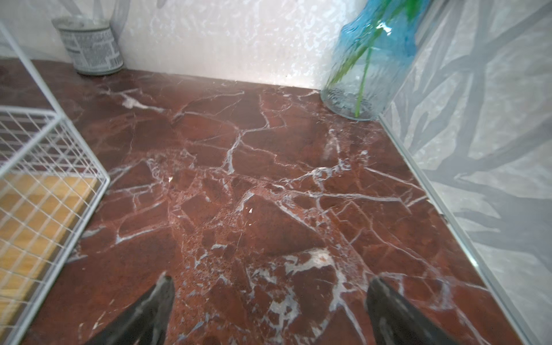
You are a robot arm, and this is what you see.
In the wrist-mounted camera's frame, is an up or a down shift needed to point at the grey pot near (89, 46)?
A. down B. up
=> B
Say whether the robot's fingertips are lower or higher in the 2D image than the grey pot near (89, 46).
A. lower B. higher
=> A
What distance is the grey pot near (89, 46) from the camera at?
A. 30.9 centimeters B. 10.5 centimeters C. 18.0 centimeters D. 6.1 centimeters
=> A
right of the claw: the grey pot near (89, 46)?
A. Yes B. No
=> B
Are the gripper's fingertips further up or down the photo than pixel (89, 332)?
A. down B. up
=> B
